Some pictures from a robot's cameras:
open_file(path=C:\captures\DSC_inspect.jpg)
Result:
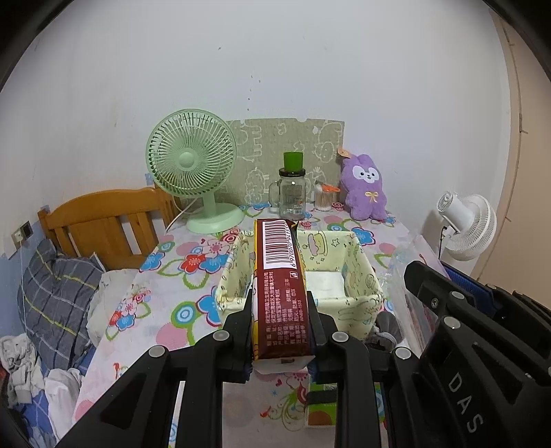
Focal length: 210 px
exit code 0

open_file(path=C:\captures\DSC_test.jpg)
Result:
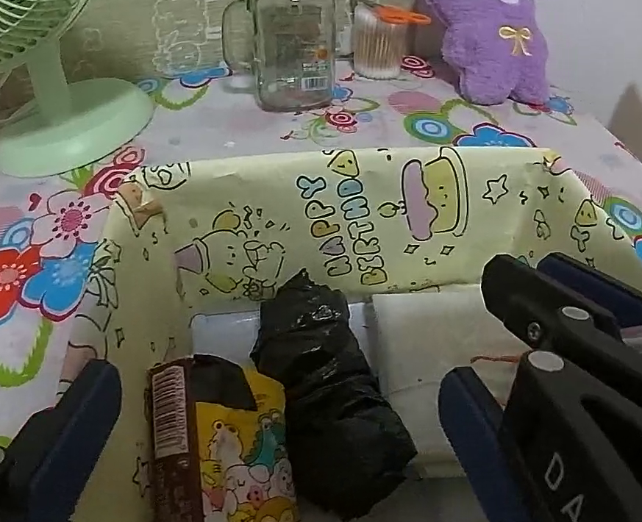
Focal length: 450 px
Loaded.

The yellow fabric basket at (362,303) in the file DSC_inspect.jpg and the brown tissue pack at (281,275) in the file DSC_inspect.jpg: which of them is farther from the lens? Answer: the yellow fabric basket
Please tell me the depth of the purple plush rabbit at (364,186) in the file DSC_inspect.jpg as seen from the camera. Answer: roughly 57.6 cm
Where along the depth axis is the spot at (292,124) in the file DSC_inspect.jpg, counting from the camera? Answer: roughly 58.6 cm
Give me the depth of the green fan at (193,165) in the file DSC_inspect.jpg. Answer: roughly 41.4 cm
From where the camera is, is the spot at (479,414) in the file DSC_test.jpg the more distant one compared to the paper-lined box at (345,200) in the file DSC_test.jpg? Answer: no
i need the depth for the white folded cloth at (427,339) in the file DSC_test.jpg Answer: roughly 20.0 cm
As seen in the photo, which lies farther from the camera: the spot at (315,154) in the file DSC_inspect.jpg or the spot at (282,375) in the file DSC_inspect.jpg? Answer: the spot at (315,154) in the file DSC_inspect.jpg
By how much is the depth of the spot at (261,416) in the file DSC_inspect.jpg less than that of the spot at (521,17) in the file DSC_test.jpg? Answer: 22.0 cm
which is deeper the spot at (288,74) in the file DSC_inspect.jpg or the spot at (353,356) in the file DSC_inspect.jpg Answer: the spot at (288,74) in the file DSC_inspect.jpg
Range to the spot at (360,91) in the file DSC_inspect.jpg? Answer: roughly 52.3 cm
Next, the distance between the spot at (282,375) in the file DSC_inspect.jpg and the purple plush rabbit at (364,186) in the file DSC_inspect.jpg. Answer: roughly 54.0 cm
